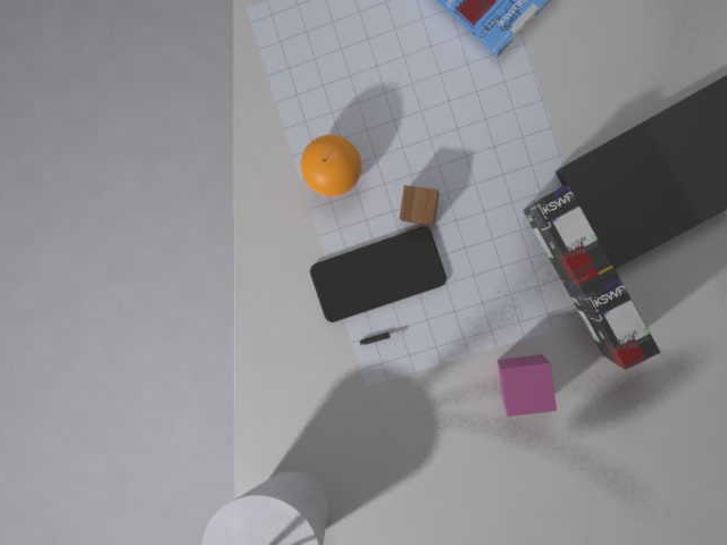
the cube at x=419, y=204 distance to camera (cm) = 61
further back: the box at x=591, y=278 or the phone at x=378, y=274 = phone
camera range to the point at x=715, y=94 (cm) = 57
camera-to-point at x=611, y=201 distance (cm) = 59
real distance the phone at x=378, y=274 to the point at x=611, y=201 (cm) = 27
